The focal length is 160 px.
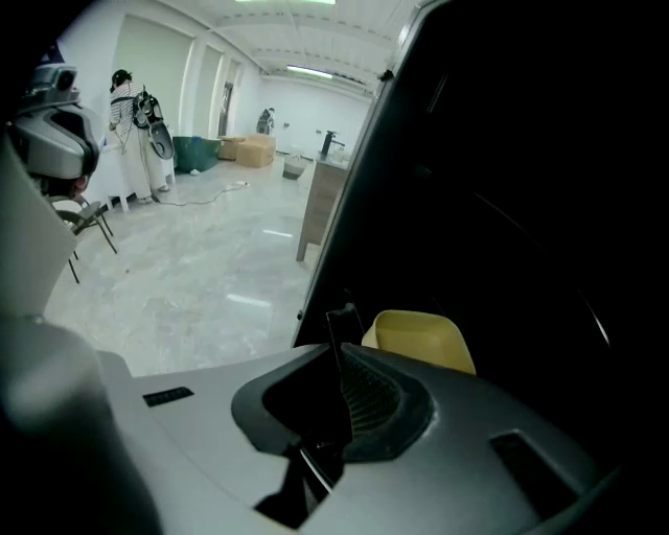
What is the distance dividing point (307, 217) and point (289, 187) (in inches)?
72.64

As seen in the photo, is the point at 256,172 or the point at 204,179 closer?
the point at 204,179

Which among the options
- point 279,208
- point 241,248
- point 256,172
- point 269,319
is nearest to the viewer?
point 269,319

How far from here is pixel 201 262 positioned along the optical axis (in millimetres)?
942

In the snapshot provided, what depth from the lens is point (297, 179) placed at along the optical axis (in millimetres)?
2898

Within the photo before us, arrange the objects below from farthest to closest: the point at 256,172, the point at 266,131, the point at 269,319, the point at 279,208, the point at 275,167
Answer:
the point at 266,131 → the point at 275,167 → the point at 256,172 → the point at 279,208 → the point at 269,319

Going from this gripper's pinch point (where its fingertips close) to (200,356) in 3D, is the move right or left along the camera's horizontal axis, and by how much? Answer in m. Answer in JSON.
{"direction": "left", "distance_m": 0.658}

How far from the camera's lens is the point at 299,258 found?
1248 mm

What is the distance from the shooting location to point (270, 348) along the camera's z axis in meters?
0.74

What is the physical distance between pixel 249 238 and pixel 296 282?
0.62m

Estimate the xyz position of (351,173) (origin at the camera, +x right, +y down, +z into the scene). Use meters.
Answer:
(0.017, -0.099, 0.151)

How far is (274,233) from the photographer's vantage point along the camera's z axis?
143.5 centimetres

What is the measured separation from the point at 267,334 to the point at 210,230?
43.48 inches

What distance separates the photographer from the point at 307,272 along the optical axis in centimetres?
121.3

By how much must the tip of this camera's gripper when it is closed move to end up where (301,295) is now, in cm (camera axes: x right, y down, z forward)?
(-22.0, 13.0, 94.1)

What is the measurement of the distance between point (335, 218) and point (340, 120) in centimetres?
617.2

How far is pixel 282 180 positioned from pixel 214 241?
206.0 centimetres

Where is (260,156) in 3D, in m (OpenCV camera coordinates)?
(-1.540, -2.324, 2.707)

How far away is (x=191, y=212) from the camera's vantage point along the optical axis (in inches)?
49.95

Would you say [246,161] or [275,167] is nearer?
[246,161]

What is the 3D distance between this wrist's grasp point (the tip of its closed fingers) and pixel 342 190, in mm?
160

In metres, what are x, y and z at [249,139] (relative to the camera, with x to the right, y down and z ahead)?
(-1.937, -2.910, 2.732)

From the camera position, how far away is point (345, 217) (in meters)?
0.18

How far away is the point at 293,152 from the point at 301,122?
1045mm

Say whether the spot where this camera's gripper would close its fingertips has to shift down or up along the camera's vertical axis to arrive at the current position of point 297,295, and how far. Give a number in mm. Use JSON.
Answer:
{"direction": "down", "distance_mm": 128}

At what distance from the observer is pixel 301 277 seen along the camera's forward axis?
3.808ft

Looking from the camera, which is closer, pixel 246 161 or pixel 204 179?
pixel 204 179
